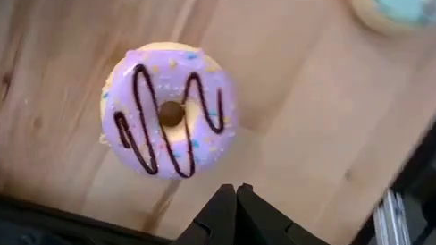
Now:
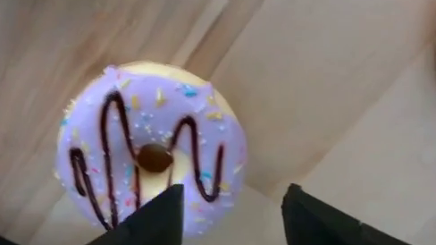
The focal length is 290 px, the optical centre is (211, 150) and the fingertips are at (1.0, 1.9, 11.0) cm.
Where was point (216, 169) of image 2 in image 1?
[219, 108]
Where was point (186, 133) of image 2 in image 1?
[194, 85]
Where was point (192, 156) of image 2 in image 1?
[201, 101]
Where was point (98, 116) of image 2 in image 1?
[131, 85]
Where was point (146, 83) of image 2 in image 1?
[160, 54]
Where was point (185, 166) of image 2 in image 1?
[196, 111]
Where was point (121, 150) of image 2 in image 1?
[150, 107]
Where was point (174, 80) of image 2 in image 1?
[178, 49]
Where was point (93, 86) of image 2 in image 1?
[121, 65]
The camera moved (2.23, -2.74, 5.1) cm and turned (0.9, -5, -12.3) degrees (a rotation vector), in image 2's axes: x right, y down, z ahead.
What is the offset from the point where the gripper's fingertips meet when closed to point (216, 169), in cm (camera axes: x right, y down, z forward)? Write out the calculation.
In image 1: (219, 108)
Lens distortion: small
Without the rotation = (219, 108) rotated by (-0.9, 5, 12.3) degrees = (253, 118)
Disparity in y = 118 - 169 = -51 px
Pixels from centre = 118 - 150 = -32 px
Depth = (focal length · move down - pixels from centre · move ahead) / disparity = (290 · (-2.74) - (-32) · 5.1) / (-51) = (-794.6 - (-163.2)) / (-51) = -631.4 / (-51) = 12.4 cm
Right of the camera = (x - centre x) · depth / focal length = (216 - 211) · 12.4 / 290 = 0.2 cm
Down from the camera = (y - centre y) · depth / focal length = (169 - 150) · 12.4 / 290 = 0.8 cm
From the fingertips = (right, down, depth) - fingertips = (0.2, 0.8, 12.4) - (1.0, 1.9, 11.0) = (-0.8, -1.1, 1.4) cm
Between the fingers? no
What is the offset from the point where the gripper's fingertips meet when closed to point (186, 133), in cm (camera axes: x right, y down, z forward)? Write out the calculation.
In image 1: (194, 85)
Lens distortion: small
Without the rotation = (194, 85) rotated by (-0.9, 5, 12.3) degrees = (233, 90)
Disparity in x = 233 - 186 = 47 px
Pixels from centre = 233 - 211 = 22 px
Depth = (focal length · move right - pixels from centre · move ahead) / disparity = (290 · 2.23 - 22 · 5.1) / 47 = (646.7 - 112.2) / 47 = 534.5 / 47 = 11.4 cm
Right of the camera = (x - centre x) · depth / focal length = (186 - 211) · 11.4 / 290 = -1.0 cm
Down from the camera = (y - centre y) · depth / focal length = (133 - 150) · 11.4 / 290 = -0.7 cm
From the fingertips = (right, down, depth) - fingertips = (-1.0, -0.7, 11.4) - (1.0, 1.9, 11.0) = (-2.0, -2.6, 0.4) cm
Between the fingers? no
